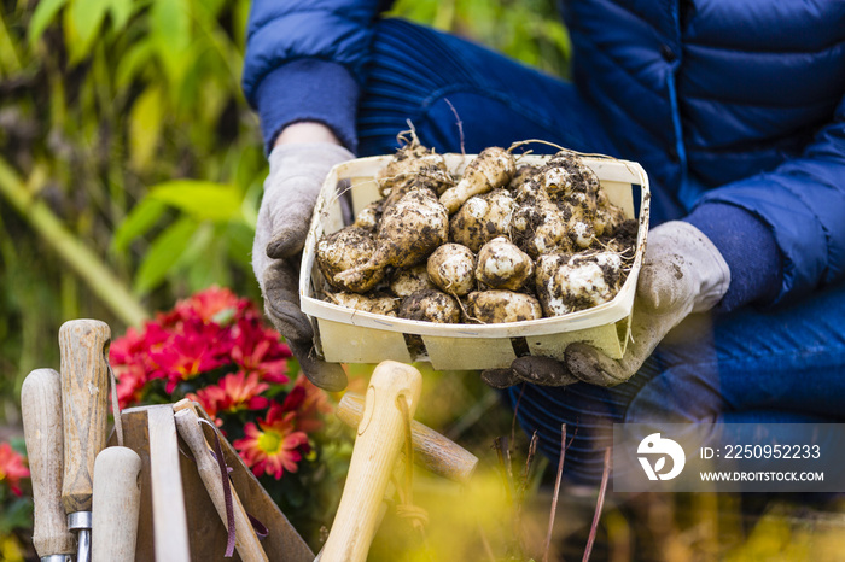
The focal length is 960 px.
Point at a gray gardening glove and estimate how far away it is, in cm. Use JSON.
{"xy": [289, 244], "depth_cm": 71.7}
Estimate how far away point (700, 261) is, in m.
0.746
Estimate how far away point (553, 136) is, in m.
0.945
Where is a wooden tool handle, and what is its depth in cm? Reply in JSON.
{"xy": [83, 407], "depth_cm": 63.0}
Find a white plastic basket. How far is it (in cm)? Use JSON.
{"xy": [461, 338], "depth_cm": 66.1}
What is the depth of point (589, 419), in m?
0.847
